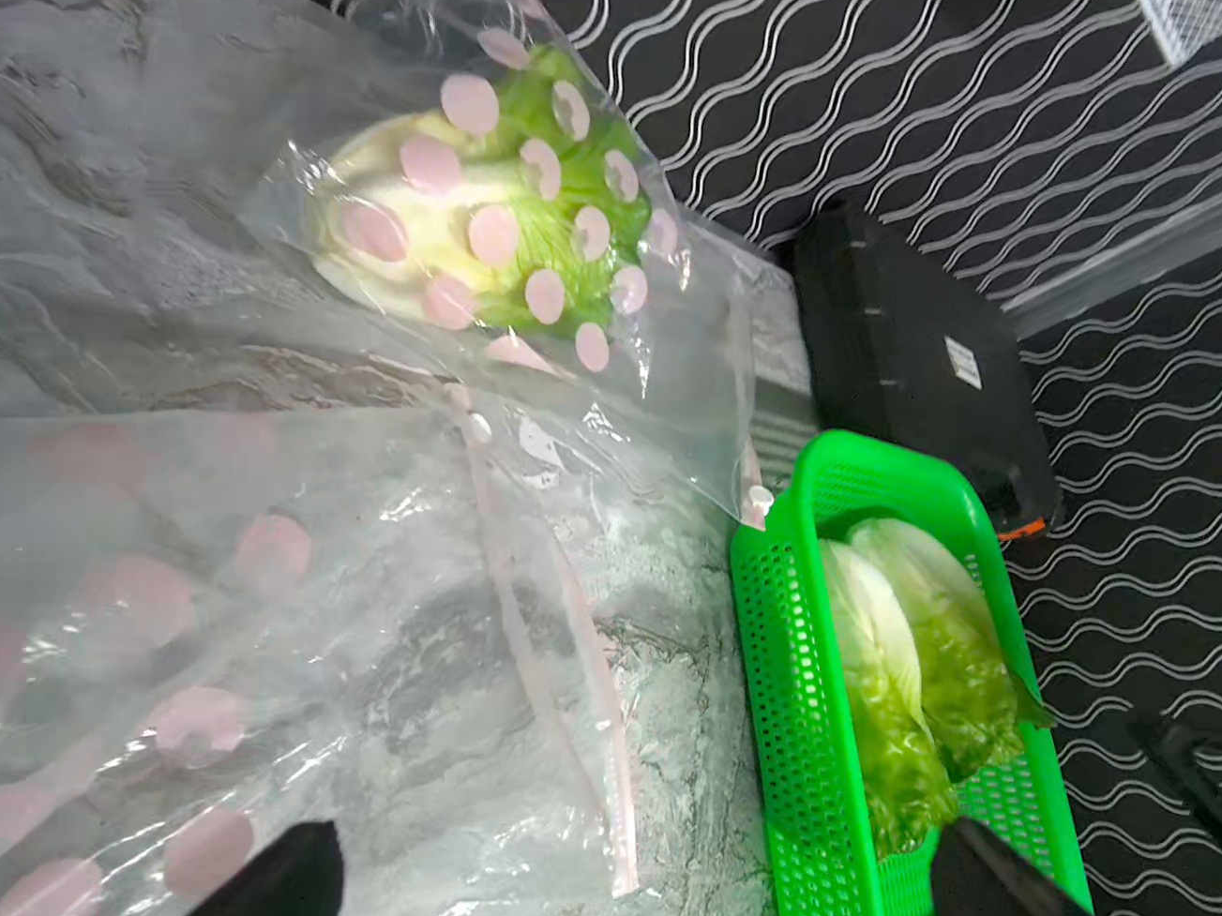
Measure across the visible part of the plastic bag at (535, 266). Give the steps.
Actual span ~ 16.2 cm
Edge pixels: (456, 376), (633, 133)
Span in pixels = sqrt((633 - 456)**2 + (376 - 133)**2) = 301 px
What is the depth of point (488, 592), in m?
0.332
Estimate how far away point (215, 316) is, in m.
0.285
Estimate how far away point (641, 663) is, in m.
0.385
